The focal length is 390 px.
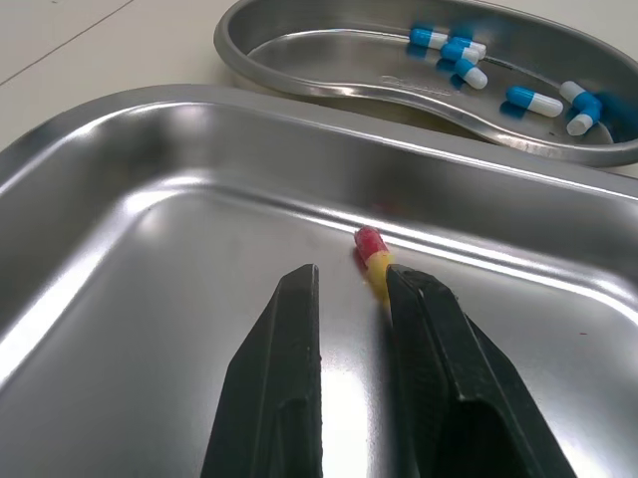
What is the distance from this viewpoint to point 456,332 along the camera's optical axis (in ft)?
0.224

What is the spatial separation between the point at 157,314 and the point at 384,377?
0.200 ft

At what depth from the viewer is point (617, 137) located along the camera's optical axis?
160 millimetres

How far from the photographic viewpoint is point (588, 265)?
0.114 meters

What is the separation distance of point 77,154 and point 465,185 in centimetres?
10.9

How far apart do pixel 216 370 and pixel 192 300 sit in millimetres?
22

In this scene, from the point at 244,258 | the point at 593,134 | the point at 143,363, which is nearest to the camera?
the point at 143,363

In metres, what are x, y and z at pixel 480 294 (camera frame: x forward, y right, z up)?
(0.114, 0.046, -0.016)

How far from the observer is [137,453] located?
8.3 centimetres

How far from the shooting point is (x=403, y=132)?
4.58 inches

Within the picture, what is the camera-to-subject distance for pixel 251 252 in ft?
0.389

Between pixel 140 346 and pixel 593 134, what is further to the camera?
pixel 593 134

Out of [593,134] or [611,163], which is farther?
[593,134]

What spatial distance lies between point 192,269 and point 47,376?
1.67 inches

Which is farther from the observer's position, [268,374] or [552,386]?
[552,386]

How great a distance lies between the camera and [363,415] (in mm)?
90

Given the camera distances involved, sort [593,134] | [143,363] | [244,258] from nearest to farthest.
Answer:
[143,363] → [244,258] → [593,134]

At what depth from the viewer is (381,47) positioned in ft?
0.679

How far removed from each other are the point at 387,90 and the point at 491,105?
7.6 centimetres

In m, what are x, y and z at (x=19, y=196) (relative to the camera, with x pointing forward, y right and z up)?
(0.095, -0.074, 0.010)

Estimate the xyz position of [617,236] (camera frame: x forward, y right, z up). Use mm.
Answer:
(110, 83, 0)

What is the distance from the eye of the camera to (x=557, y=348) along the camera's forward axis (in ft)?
0.343

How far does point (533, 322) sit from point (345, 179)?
6.8cm
